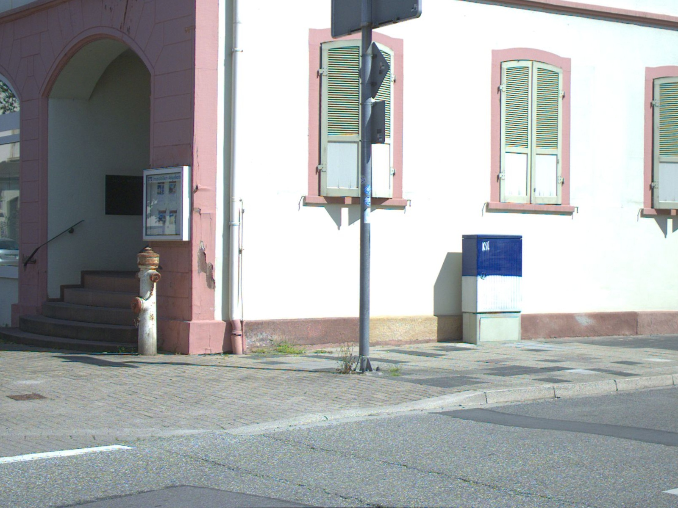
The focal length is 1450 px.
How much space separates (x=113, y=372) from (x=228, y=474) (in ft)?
18.8

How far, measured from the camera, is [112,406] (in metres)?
12.6

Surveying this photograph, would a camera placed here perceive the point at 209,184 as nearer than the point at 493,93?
Yes

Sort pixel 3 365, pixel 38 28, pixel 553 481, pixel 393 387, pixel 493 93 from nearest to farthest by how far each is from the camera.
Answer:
pixel 553 481 < pixel 393 387 < pixel 3 365 < pixel 493 93 < pixel 38 28

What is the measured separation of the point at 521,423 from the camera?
40.6 ft

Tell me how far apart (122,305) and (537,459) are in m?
9.12

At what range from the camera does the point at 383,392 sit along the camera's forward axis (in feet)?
44.6

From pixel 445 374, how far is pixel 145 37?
19.0 ft

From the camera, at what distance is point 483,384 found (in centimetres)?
1442

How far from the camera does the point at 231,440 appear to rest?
36.6ft

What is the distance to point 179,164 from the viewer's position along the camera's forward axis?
16999 millimetres

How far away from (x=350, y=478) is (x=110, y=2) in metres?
10.7

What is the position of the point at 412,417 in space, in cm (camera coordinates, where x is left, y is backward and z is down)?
(-62, -1238, 138)

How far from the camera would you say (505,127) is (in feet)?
62.3

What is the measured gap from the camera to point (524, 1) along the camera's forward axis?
1902 cm

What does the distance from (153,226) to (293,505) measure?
12.8m

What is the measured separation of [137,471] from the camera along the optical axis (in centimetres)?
946

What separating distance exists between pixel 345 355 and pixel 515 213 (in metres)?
3.42

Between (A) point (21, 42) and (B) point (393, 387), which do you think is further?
(A) point (21, 42)

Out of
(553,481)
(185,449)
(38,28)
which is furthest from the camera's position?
(38,28)

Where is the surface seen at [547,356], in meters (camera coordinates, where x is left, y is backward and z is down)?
(-2.50, -17.41, 1.22)

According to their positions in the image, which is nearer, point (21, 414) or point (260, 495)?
point (260, 495)

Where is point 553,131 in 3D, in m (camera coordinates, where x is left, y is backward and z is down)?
(-2.87, -19.49, -1.63)
